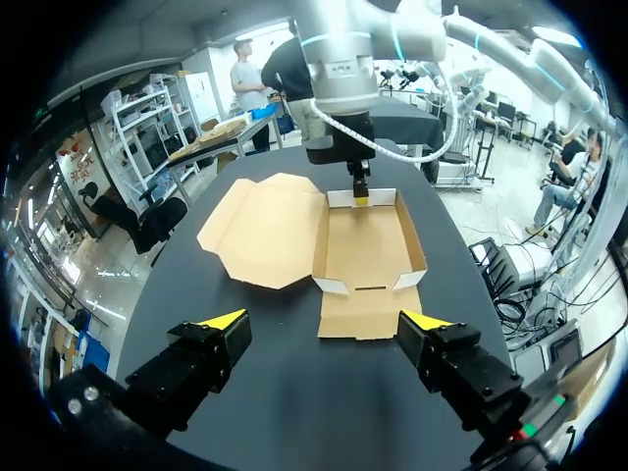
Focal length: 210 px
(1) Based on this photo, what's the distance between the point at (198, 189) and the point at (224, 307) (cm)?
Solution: Estimated: 277.5 centimeters.
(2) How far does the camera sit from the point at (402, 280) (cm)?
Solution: 27.2 centimeters or so.
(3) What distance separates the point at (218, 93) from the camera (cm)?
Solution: Its depth is about 286.1 centimeters.
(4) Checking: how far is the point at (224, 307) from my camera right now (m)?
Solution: Approximately 0.303 meters.
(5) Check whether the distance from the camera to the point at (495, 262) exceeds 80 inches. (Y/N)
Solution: N
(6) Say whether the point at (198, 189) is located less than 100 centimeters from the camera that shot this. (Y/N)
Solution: N
